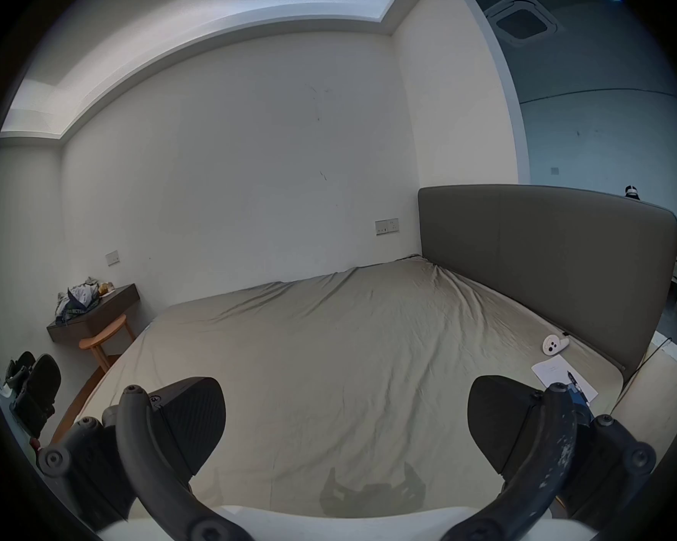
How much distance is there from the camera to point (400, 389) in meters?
0.51

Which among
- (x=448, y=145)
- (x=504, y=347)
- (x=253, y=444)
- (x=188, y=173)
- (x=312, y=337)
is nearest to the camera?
(x=253, y=444)

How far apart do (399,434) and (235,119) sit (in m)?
1.72

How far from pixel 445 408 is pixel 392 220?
127.2 centimetres

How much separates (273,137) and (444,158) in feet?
3.48

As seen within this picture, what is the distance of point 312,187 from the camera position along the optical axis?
131.8 centimetres

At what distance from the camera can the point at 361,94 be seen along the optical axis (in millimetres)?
1170

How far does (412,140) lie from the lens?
132.0 cm

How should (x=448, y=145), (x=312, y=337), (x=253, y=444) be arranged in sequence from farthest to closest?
1. (x=448, y=145)
2. (x=312, y=337)
3. (x=253, y=444)

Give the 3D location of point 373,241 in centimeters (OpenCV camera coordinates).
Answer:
(24.3, -20.4, 149.8)

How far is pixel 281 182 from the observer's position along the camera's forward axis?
4.183ft

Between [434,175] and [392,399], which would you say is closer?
[392,399]

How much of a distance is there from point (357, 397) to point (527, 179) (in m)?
1.06

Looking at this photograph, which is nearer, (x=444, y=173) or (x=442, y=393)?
(x=442, y=393)

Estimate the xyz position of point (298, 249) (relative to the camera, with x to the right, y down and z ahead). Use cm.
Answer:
(-26.6, -13.7, 141.9)

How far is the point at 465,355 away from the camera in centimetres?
57.0

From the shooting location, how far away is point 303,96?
44.08 inches

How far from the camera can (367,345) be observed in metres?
0.72

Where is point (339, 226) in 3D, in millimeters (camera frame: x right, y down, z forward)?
(7, -295, 1424)

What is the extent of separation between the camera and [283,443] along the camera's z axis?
1.312 feet

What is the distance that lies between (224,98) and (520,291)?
1.99m

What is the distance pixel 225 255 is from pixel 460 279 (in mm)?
1453

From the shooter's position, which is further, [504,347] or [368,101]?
[368,101]
